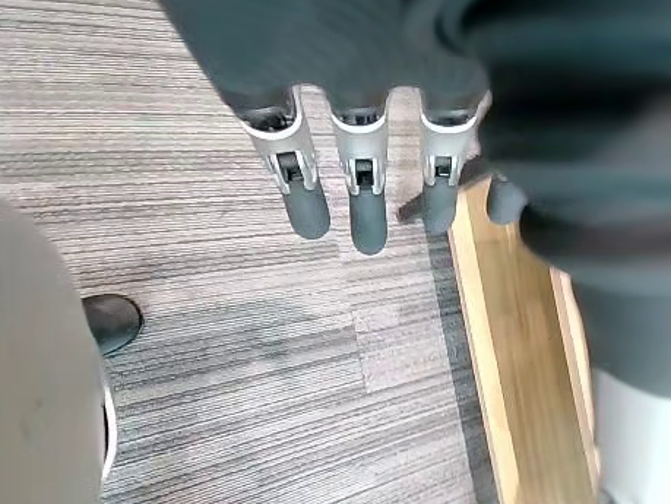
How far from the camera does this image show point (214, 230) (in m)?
0.56

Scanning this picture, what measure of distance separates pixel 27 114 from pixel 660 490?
0.61 m

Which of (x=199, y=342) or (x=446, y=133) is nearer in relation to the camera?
(x=446, y=133)

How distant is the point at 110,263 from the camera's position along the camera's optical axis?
520 mm

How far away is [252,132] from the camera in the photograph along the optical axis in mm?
126

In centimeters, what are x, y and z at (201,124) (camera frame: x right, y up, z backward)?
(-15.5, 14.8, -57.3)

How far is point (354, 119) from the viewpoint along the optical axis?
121mm

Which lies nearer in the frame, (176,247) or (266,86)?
(266,86)

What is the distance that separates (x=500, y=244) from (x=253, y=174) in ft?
1.07

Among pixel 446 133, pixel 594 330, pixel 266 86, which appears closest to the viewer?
pixel 594 330

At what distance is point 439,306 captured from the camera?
0.63m

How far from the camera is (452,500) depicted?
1.923ft

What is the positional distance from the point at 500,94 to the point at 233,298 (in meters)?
0.52

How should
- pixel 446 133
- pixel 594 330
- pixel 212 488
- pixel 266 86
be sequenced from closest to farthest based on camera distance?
pixel 594 330 < pixel 266 86 < pixel 446 133 < pixel 212 488

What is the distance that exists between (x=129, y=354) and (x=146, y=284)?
0.08 m

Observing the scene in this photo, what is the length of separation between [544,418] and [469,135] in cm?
53.5

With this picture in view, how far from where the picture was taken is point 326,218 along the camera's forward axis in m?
0.17

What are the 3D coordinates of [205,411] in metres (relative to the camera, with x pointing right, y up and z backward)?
(-0.149, -0.185, -0.520)

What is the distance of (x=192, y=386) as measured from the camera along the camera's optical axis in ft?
1.71

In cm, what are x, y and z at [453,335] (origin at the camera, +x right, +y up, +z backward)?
(17.7, -12.3, -63.2)

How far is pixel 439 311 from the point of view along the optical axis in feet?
2.08

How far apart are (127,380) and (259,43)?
0.51m
